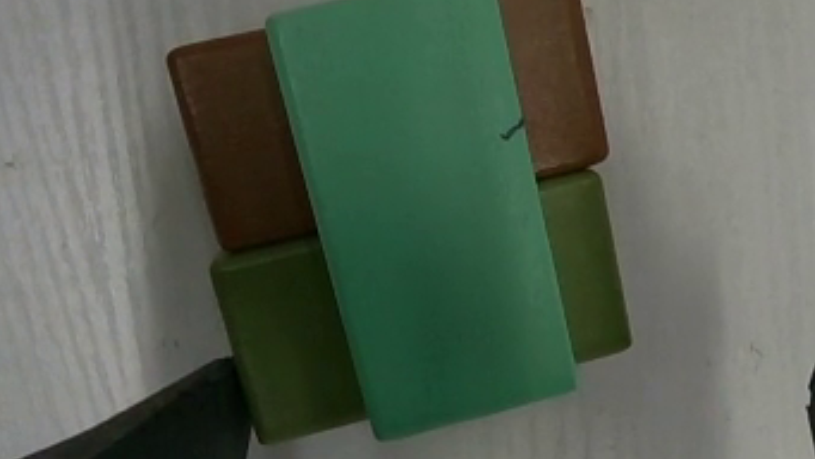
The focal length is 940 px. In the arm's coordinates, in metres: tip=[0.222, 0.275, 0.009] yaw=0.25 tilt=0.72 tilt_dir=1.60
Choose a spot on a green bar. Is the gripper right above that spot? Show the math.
Green bar: at (419, 204)
Where the gripper would land: (538, 357)
Gap right in the image ≈ -0.019 m
Gap up in the image ≈ 0.028 m
Image right, in the arm's axes = (cos(yaw), sin(yaw)) = (cos(0.25), sin(0.25)) = (0.969, 0.247)
Image up, in the arm's axes = (-sin(yaw), cos(yaw)) = (-0.247, 0.969)
Move = gap right * image right + gap up * image up = -0.019 * (0.969, 0.247) + 0.028 * (-0.247, 0.969) = (-0.025, 0.022) m
New position = tip + move = (0.222, 0.275) + (-0.025, 0.022) = (0.197, 0.297) m
Length of the move = sqrt((-0.025)^2 + 0.022^2) = 0.033 m
Lined up (within 0.02 m)? 0.033 >= 0.02, so no
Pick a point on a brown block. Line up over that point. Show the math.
Brown block: at (230, 137)
Where the gripper would land: (538, 357)
Gap right in the image ≈ -0.045 m
Gap up in the image ≈ 0.035 m
Image right, in the arm's axes = (cos(yaw), sin(yaw)) = (cos(0.25), sin(0.25)) = (0.969, 0.247)
Image up, in the arm's axes = (-sin(yaw), cos(yaw)) = (-0.247, 0.969)
Move = gap right * image right + gap up * image up = -0.045 * (0.969, 0.247) + 0.035 * (-0.247, 0.969) = (-0.052, 0.023) m
New position = tip + move = (0.222, 0.275) + (-0.052, 0.023) = (0.170, 0.298) m
Length of the move = sqrt((-0.052)^2 + 0.023^2) = 0.057 m
Lined up to begin with (within 0.02 m)? 0.057 >= 0.02, so no
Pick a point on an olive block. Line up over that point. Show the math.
Olive block: at (278, 362)
Where the gripper would land: (538, 357)
Gap right in the image ≈ -0.040 m
Gap up in the image ≈ 0.003 m
Image right, in the arm's axes = (cos(yaw), sin(yaw)) = (cos(0.25), sin(0.25)) = (0.969, 0.247)
Image up, in the arm's axes = (-sin(yaw), cos(yaw)) = (-0.247, 0.969)
Move = gap right * image right + gap up * image up = -0.040 * (0.969, 0.247) + 0.003 * (-0.247, 0.969) = (-0.040, -0.007) m
New position = tip + move = (0.222, 0.275) + (-0.040, -0.007) = (0.182, 0.268) m
Length of the move = sqrt((-0.040)^2 + (-0.007)^2) = 0.041 m
Lined up to begin with (within 0.02 m)? 0.041 >= 0.02, so no
